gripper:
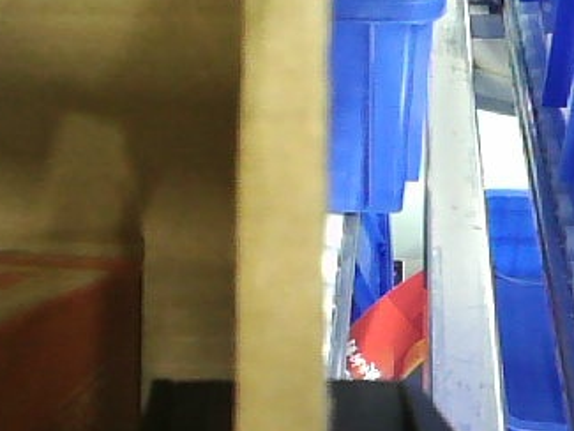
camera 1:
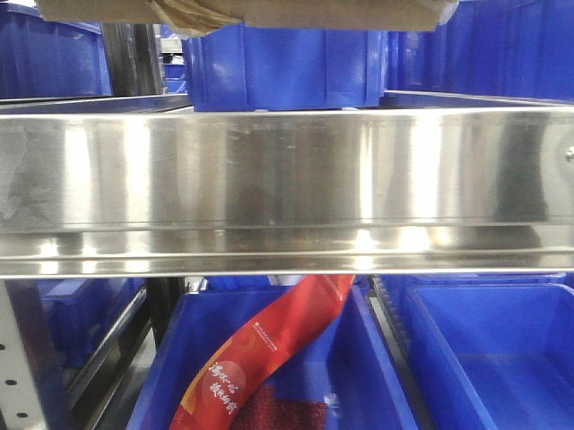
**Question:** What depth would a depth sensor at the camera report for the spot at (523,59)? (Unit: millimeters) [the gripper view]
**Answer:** 799

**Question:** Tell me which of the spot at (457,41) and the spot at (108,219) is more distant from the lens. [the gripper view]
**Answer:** spot at (457,41)

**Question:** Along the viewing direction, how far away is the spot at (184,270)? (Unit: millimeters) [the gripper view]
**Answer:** 257

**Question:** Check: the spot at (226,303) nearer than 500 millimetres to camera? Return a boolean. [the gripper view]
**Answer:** true

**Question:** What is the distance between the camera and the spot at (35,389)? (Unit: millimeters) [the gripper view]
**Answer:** 184

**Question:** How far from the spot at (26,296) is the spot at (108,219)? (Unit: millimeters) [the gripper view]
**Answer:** 69

